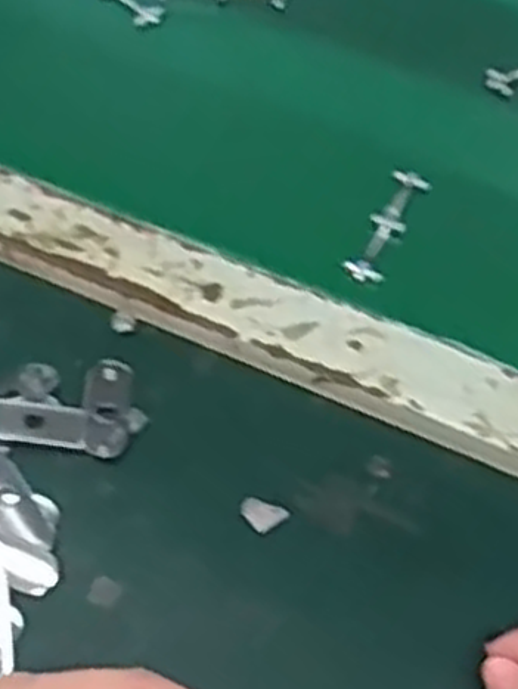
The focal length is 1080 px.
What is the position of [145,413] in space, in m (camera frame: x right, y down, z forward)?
(-0.048, 0.030, 0.456)

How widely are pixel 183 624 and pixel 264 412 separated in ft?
0.34

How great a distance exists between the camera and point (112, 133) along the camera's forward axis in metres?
0.64

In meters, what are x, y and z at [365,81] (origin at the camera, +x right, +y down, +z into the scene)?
(0.058, -0.138, 0.606)

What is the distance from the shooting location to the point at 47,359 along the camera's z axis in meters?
0.47

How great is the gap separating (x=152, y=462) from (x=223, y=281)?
0.320 ft

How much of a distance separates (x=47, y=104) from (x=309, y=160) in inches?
6.05

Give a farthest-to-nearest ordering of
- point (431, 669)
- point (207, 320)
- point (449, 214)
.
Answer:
point (449, 214) → point (207, 320) → point (431, 669)

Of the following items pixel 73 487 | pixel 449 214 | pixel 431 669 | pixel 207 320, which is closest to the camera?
pixel 431 669

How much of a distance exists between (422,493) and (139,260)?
170 millimetres

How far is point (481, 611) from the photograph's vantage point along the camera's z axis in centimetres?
39.3

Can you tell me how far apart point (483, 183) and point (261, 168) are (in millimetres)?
122

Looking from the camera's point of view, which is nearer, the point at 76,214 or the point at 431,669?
the point at 431,669

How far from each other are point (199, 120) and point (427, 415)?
0.836 ft

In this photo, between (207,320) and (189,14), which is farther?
(189,14)

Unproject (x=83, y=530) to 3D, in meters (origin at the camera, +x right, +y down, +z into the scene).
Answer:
(-0.069, 0.073, 0.420)

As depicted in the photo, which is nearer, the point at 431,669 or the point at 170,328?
the point at 431,669

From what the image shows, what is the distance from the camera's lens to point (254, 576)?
41.2 cm

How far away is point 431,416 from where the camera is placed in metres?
0.45

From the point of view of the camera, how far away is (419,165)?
0.60 meters

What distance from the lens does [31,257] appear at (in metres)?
0.51

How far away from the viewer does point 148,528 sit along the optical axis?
42.3cm

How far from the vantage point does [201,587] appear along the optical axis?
0.41m
